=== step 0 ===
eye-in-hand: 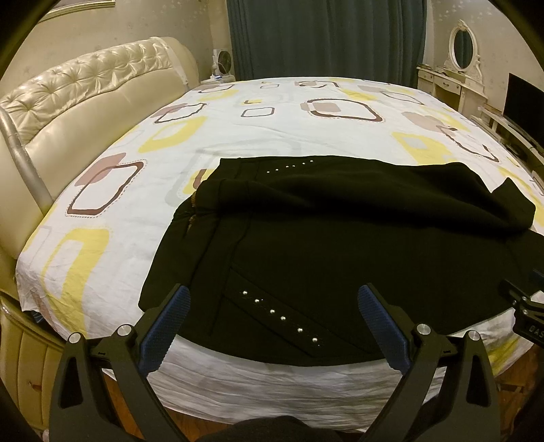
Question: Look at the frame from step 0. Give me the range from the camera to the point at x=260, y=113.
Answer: Approx. 59.5cm.

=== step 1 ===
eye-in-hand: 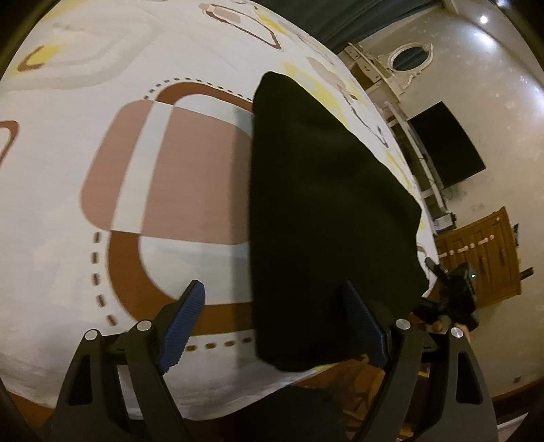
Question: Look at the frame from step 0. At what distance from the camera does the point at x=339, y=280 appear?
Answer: Approx. 19.1cm.

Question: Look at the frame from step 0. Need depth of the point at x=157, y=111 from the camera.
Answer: Approx. 89.8cm.

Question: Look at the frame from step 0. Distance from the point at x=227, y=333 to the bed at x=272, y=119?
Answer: Approx. 55.4cm.

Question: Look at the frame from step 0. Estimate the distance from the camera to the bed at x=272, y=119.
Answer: Approx. 54.2cm.

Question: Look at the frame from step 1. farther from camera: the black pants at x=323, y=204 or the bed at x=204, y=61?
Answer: The bed.

